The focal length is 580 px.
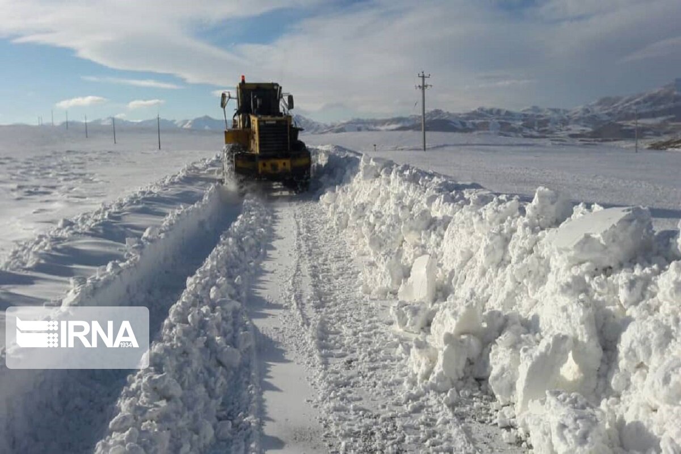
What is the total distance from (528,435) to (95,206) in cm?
1241

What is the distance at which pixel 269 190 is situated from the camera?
17.6 metres

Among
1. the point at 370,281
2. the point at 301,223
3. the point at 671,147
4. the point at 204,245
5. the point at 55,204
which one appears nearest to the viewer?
the point at 370,281

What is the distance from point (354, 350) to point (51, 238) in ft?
18.6

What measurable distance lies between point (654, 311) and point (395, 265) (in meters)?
3.82

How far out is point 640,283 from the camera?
416 centimetres

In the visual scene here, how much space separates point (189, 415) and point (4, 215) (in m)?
10.6

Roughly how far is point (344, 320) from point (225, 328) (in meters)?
1.33

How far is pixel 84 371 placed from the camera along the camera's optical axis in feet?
16.7

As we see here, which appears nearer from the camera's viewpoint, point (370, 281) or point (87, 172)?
point (370, 281)

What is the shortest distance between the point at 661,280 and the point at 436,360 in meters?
1.94

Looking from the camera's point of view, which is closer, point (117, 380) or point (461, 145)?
point (117, 380)

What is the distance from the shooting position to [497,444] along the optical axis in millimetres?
4184

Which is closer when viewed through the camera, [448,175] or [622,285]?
[622,285]

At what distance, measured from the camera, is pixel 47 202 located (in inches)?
592

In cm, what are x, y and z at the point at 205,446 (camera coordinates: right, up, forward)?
(-97, -157, 414)

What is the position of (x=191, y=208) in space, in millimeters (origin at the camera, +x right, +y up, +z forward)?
(-3014, 373, 11703)

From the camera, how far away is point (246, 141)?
18.1m

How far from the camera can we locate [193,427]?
13.9 ft

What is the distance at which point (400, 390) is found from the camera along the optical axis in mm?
4945

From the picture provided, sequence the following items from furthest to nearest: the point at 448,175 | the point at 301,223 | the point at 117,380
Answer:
the point at 448,175, the point at 301,223, the point at 117,380

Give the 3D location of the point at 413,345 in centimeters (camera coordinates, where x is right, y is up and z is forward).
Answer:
(66, -107, 522)

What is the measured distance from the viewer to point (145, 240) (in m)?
8.66
